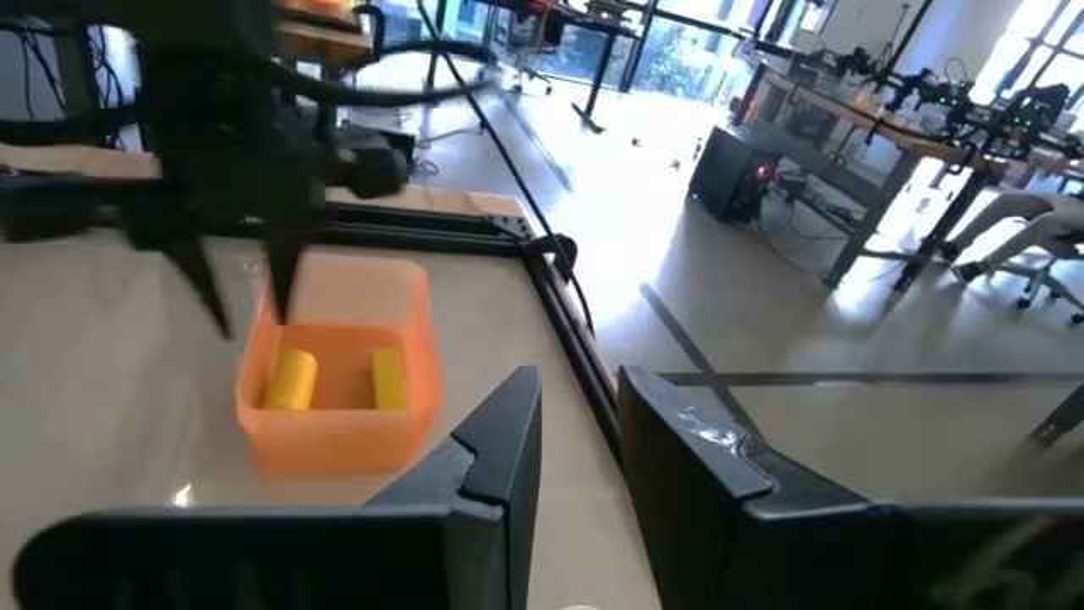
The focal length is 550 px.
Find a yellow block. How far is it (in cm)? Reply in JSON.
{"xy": [292, 388], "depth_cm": 39.0}
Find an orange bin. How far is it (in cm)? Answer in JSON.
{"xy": [363, 312], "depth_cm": 49.1}
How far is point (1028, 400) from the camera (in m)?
2.438
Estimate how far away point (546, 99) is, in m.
4.662
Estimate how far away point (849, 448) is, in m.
1.868
